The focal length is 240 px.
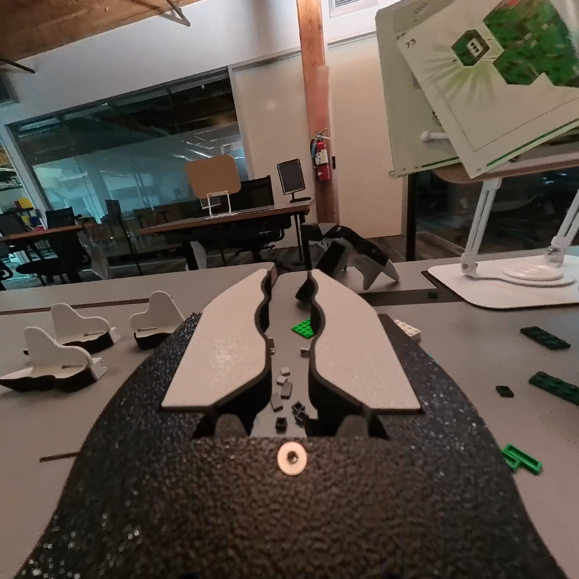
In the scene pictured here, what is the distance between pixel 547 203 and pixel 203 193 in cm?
332.9

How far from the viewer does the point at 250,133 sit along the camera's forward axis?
11.103 feet

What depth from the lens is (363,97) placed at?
10.075 ft

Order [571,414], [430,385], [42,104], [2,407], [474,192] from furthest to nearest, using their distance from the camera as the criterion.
[42,104] > [474,192] > [2,407] > [571,414] > [430,385]

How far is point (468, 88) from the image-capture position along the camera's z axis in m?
0.236

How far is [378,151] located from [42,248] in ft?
14.493

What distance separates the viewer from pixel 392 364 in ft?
0.245

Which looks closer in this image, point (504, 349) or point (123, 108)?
point (504, 349)

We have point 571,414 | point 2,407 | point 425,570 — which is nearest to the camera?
point 425,570

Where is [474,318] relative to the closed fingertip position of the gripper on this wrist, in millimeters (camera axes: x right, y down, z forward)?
(213, 43, 137)

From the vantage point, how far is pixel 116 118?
3.644m

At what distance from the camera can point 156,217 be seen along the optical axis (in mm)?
4189

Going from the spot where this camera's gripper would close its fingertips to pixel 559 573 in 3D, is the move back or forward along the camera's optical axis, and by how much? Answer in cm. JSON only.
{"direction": "back", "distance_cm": 10.4}

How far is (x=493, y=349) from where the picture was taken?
23.2cm

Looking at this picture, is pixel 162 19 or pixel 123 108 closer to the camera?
pixel 162 19

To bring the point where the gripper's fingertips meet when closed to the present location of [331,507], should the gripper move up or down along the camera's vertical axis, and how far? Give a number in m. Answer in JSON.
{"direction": "down", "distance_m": 0.048}

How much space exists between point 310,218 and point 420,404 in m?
3.677

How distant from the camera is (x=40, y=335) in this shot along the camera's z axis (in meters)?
0.214

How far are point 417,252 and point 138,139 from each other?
432.0cm

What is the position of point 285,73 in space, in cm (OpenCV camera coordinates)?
(-5.5, -273.2, 306.7)

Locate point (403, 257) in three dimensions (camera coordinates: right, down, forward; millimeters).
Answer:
(1247, -348, 2655)

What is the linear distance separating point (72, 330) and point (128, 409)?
30.2 centimetres

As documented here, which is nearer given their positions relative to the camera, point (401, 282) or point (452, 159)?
point (452, 159)

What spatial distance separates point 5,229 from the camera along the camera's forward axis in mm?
3002

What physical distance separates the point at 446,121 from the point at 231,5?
4.206 m

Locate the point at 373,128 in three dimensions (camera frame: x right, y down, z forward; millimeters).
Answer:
(1107, -2109, 3190)

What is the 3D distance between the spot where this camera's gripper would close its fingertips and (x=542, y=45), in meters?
0.318
